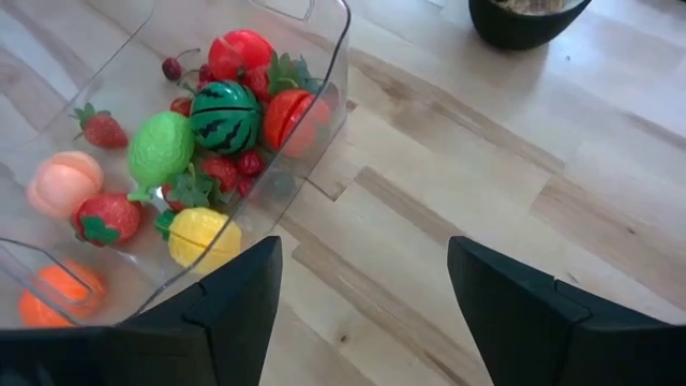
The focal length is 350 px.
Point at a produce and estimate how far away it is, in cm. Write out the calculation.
Pixel: (189, 228)
Endpoints: (169, 251), (228, 221)
Apparent size = √((228 - 169)² + (251 - 221)²) = 66 px
Real size ≈ 4.9 cm
Distance from the camera = focal length × real size / apparent size = 350 × 4.9 / 66 = 26.0 cm
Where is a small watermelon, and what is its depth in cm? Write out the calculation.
Pixel: (227, 114)
Endpoints: (190, 117), (262, 117)
Apparent size = 262 - 190 = 72 px
Real size ≈ 5.8 cm
Distance from the camera = focal length × real size / apparent size = 350 × 5.8 / 72 = 28.2 cm
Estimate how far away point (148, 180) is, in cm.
28.4
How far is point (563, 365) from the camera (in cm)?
6.1
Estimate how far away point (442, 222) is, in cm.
28.2
